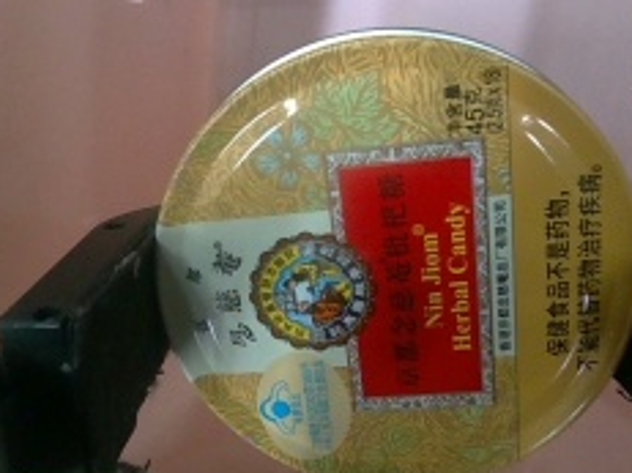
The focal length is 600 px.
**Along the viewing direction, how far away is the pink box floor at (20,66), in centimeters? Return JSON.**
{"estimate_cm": 19.1}

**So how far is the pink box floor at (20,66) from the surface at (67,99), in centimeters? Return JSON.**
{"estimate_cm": 1.8}

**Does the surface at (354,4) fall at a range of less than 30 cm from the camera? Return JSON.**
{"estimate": true}

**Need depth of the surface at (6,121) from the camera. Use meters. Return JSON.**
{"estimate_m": 0.197}

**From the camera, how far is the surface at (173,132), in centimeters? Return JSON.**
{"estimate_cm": 19.4}

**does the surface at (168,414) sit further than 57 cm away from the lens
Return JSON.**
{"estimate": false}

